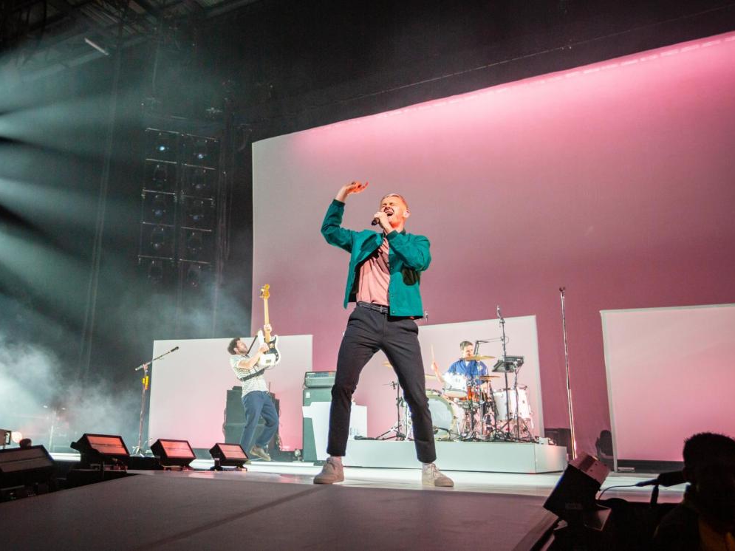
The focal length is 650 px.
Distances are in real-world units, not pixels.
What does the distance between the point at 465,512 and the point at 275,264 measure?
7506 mm

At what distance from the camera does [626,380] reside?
733cm

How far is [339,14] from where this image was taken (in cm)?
860

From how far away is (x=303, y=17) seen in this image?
8.84m

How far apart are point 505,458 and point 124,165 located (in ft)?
24.6

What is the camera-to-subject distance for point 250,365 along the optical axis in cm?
722

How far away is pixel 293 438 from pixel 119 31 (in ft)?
21.2

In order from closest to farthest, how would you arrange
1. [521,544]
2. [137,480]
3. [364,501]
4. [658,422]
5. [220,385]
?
[521,544] → [364,501] → [137,480] → [658,422] → [220,385]

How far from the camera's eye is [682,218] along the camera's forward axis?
7423 millimetres

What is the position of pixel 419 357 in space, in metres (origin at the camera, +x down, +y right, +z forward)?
(0.43, 0.27, 3.42)

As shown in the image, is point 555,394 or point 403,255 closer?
point 403,255

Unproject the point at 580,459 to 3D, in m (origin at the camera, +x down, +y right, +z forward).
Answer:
(0.65, 0.74, 2.30)

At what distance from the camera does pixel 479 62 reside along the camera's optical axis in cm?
796

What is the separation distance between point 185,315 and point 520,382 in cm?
489

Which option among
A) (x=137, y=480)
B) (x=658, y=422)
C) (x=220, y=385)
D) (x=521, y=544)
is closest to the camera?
(x=521, y=544)

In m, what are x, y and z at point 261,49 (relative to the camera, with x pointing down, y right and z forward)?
(-3.25, -1.52, 9.21)

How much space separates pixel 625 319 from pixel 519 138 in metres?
2.55

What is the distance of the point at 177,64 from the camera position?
936 centimetres

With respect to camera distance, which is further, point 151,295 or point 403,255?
point 151,295

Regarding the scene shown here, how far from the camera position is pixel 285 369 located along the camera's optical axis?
857cm

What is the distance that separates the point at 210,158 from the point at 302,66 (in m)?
2.00

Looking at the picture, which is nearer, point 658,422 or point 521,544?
point 521,544

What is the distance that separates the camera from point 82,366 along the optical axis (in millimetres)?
9425
